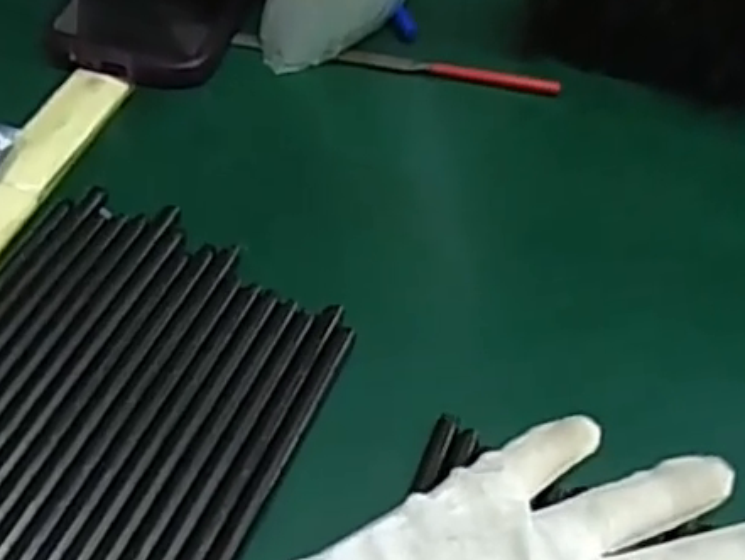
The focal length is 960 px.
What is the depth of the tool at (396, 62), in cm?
43.6
